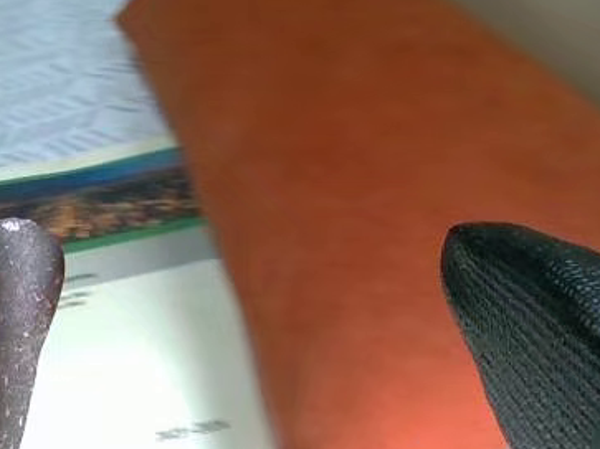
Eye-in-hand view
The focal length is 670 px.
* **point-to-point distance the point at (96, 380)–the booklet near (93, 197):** 0.161 meters
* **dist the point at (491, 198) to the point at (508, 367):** 0.238 meters
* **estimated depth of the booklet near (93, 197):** 0.488 meters
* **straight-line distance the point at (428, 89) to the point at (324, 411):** 0.182 meters
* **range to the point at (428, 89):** 0.370 meters
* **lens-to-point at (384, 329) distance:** 0.292 meters
